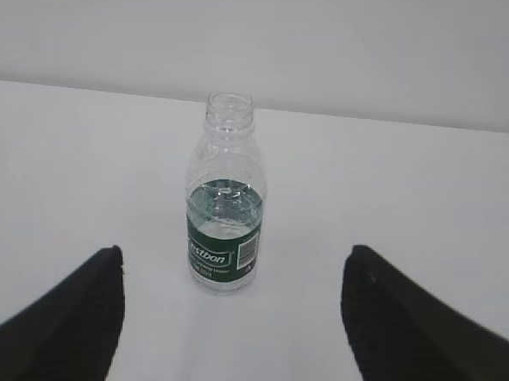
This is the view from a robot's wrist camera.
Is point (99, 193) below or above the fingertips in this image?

above

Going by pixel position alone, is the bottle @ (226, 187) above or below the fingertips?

above

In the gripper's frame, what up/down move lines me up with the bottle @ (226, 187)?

down by 5.0 cm

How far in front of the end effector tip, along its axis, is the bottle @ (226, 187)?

14.8 cm

